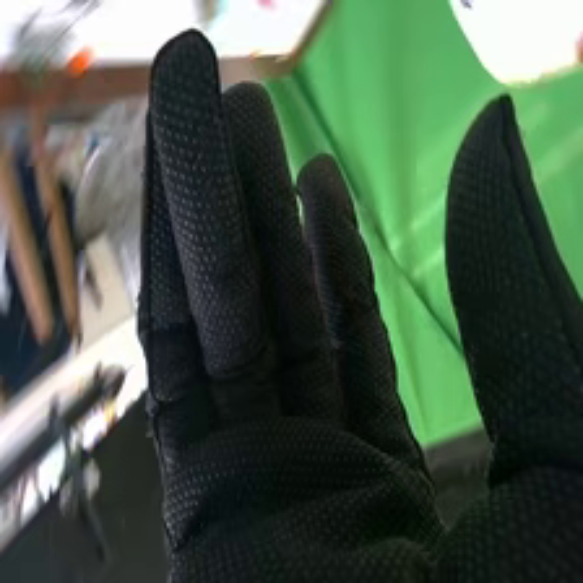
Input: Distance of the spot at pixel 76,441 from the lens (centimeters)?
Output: Roughly 63.6 centimeters.
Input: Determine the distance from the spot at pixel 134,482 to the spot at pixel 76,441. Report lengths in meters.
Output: Roughly 0.136 meters.
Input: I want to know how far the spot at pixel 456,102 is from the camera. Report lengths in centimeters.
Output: Roughly 96.4 centimeters.
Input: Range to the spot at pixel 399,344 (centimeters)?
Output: Roughly 125.7 centimeters.
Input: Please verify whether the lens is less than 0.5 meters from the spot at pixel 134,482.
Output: No.
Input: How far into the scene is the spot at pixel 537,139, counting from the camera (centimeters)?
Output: Roughly 87.4 centimeters.
